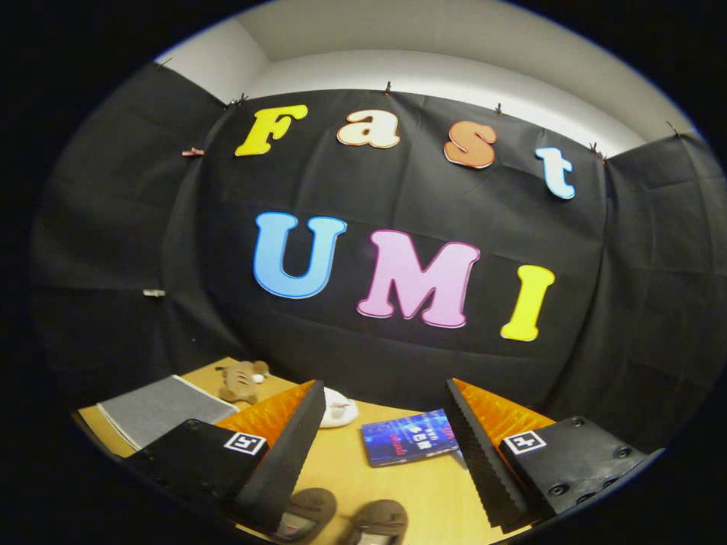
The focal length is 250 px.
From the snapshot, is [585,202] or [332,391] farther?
[585,202]

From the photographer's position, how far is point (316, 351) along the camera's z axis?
820 millimetres

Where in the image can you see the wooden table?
[422,492]

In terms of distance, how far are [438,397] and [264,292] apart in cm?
76.2

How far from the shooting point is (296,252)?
2.754ft

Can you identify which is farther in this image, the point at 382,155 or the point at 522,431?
the point at 382,155

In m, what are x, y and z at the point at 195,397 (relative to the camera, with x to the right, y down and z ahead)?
(-0.367, 0.292, 0.368)

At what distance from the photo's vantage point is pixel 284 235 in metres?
0.849

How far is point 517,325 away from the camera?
0.727 m

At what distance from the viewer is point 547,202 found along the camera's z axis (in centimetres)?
71.5

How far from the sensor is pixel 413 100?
798 millimetres

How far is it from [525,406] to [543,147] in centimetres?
124.4

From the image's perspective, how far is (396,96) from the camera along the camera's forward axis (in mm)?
813

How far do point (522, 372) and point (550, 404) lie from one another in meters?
0.287

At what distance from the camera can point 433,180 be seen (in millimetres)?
781

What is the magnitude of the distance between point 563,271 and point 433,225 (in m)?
0.540

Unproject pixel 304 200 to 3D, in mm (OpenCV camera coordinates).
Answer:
(-215, -294, 845)
